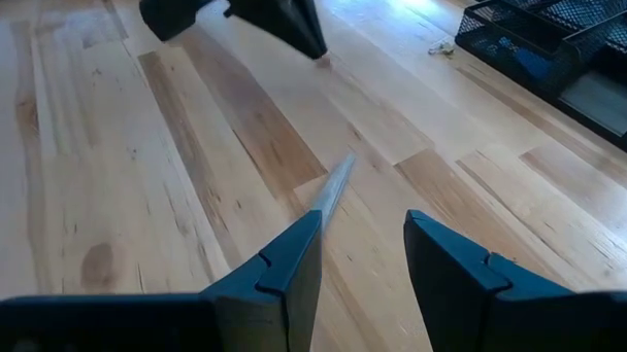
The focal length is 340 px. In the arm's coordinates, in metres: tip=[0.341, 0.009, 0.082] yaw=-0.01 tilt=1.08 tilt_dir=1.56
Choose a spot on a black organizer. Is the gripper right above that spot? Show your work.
Black organizer: at (588, 68)
Where the gripper would land: (357, 319)
Offset right in the picture ~ 0.244 m
Offset up in the picture ~ 0.240 m
Picture right, in the arm's axes = (cos(yaw), sin(yaw)) = (cos(-0.01), sin(-0.01)) = (1.000, -0.010)
Picture up, in the arm's axes = (-sin(yaw), cos(yaw)) = (0.010, 1.000)
Move = offset right * picture right + offset up * picture up = 0.244 * (1.000, -0.010) + 0.240 * (0.010, 1.000) = (0.246, 0.238) m
Goal = tip + move = (0.341, 0.009) + (0.246, 0.238) = (0.587, 0.247) m
Length of the move = sqrt(0.246**2 + 0.238**2) = 0.342 m
Lined up (within 0.02 m)? 0.342 >= 0.02, so no
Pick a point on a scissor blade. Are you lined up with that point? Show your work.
Scissor blade: at (328, 197)
Where the gripper would land: (357, 319)
Offset right in the picture ~ -0.016 m
Offset up in the picture ~ 0.079 m
Picture right, in the arm's axes = (cos(yaw), sin(yaw)) = (cos(-0.01), sin(-0.01)) = (1.000, -0.010)
Picture up, in the arm's axes = (-sin(yaw), cos(yaw)) = (0.010, 1.000)
Move = offset right * picture right + offset up * picture up = -0.016 * (1.000, -0.010) + 0.079 * (0.010, 1.000) = (-0.015, 0.079) m
Goal = tip + move = (0.341, 0.009) + (-0.015, 0.079) = (0.326, 0.088) m
Length of the move = sqrt((-0.015)**2 + 0.079**2) = 0.080 m
Lined up (within 0.02 m)? 0.080 >= 0.02, so no
